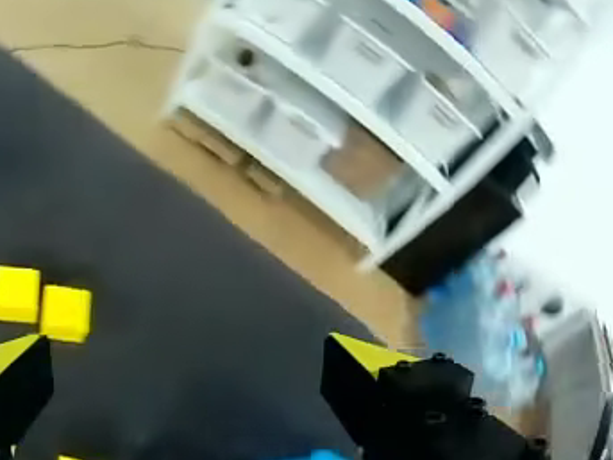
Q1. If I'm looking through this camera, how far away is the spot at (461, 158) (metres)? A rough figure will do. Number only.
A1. 1.51

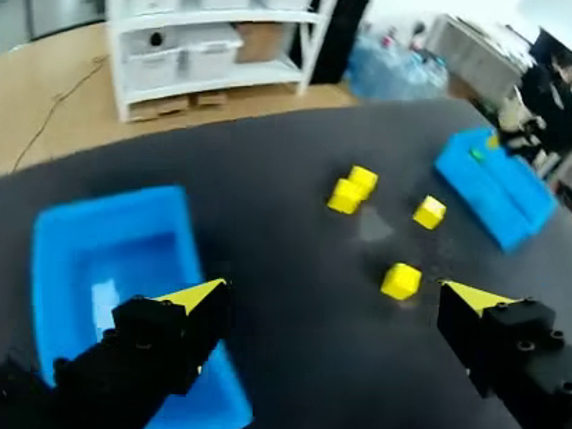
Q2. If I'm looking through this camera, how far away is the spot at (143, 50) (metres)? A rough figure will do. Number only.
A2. 1.19

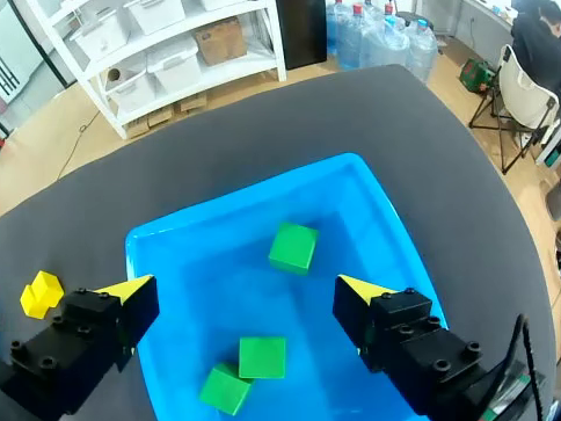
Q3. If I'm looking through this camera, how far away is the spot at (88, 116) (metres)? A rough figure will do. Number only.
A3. 1.55

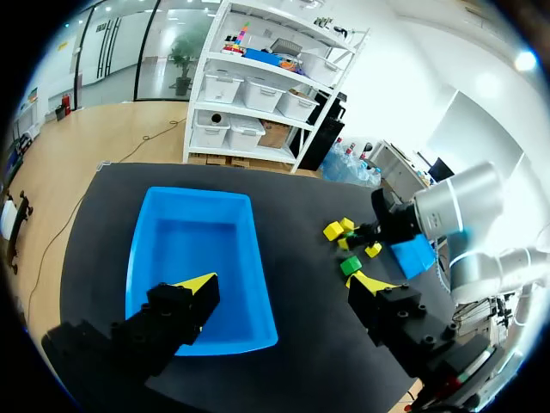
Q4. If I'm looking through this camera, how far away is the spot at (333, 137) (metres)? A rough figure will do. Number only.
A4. 1.83

